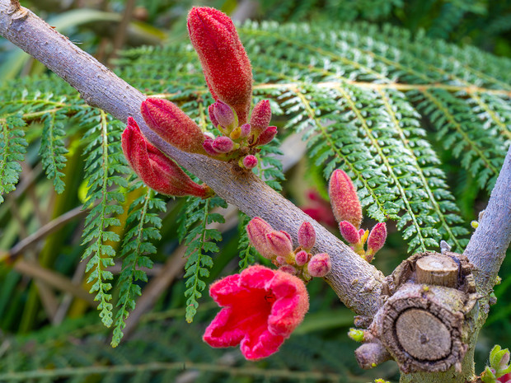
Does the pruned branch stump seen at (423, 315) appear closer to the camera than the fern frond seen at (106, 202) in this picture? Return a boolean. True
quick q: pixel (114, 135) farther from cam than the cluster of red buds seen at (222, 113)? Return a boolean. True
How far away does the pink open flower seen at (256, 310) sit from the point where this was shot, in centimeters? 20 centimeters.
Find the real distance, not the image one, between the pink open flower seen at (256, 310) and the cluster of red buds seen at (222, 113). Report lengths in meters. 0.06 meters.
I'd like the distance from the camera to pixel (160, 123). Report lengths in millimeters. 212 millimeters.
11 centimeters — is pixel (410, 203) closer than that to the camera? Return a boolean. False
